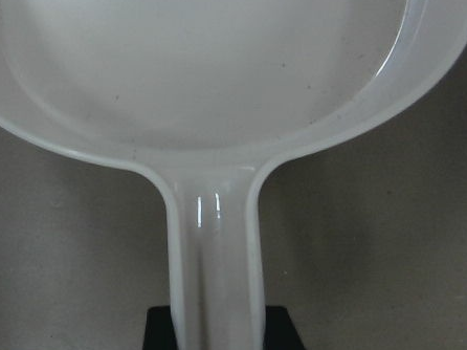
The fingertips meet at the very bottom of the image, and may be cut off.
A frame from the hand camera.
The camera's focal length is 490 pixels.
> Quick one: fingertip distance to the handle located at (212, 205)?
4.3 cm.
